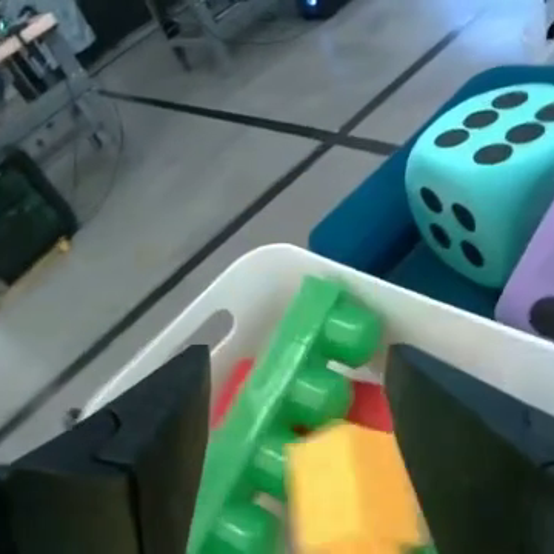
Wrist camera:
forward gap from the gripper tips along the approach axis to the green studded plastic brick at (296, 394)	8.4 cm.
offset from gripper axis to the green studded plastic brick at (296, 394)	Right 0.5 cm; down 6.0 cm.
